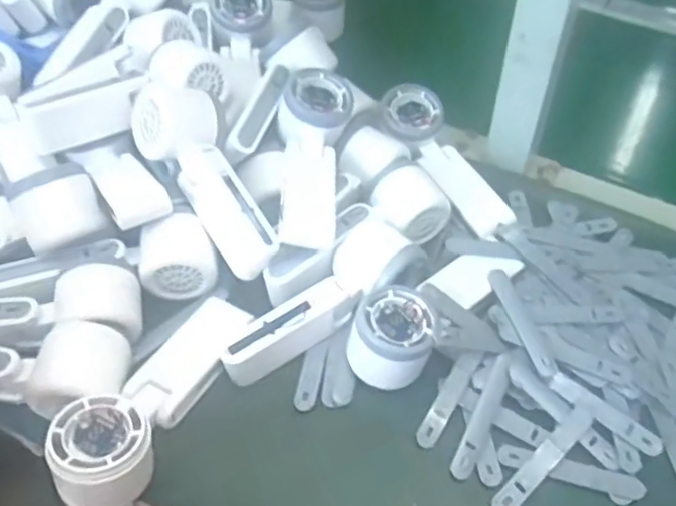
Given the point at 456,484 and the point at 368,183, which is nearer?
the point at 456,484

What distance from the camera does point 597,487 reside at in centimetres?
40.9

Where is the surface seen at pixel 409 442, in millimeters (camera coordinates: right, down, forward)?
(50, 130, 437)

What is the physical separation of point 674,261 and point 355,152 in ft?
0.932

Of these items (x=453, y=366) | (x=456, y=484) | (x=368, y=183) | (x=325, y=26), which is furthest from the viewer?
(x=325, y=26)

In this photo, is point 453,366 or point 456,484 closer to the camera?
point 456,484

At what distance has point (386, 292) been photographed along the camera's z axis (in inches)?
17.95

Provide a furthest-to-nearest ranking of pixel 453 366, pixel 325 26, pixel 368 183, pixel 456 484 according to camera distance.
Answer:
1. pixel 325 26
2. pixel 368 183
3. pixel 453 366
4. pixel 456 484

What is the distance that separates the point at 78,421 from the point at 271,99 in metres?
0.293

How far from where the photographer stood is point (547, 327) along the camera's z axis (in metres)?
0.464

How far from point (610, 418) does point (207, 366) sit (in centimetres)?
28.0

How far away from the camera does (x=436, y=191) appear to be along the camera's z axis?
1.682 ft

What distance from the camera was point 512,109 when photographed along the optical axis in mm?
551

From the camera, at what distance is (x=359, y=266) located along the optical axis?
49.8 cm

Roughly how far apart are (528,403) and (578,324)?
0.239ft

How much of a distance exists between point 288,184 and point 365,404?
184 mm

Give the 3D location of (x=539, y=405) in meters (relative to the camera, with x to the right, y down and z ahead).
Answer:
(0.141, 0.106, 0.440)

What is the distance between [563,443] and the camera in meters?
0.426

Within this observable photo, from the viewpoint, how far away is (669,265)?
523 mm

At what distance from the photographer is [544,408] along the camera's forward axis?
0.439 meters

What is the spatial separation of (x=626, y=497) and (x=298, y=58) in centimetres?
43.5

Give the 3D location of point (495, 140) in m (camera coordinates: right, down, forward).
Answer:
(0.145, -0.102, 0.583)

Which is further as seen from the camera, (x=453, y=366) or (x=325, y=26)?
(x=325, y=26)
